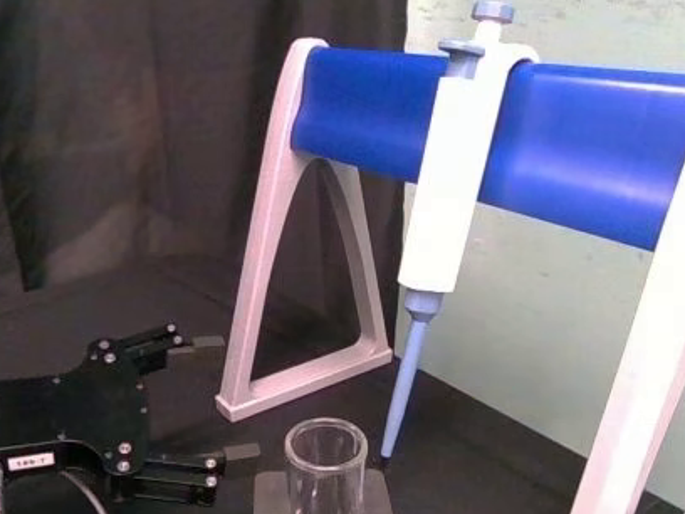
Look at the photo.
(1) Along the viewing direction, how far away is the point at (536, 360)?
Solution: Approximately 864 millimetres
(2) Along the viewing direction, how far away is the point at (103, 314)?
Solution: Approximately 676 millimetres
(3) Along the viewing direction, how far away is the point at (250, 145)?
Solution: Approximately 817 millimetres
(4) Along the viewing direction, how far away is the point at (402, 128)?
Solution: Approximately 383 millimetres
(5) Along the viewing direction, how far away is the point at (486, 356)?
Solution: Approximately 925 millimetres
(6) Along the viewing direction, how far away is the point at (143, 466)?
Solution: Approximately 305 millimetres
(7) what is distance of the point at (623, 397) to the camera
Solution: Approximately 280 millimetres
